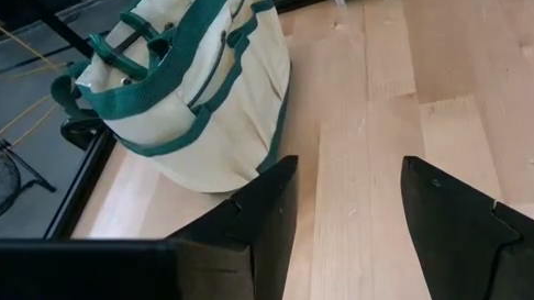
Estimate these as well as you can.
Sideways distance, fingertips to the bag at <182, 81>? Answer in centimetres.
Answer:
left by 10.2
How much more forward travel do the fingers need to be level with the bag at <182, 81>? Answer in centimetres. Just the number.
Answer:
13.8
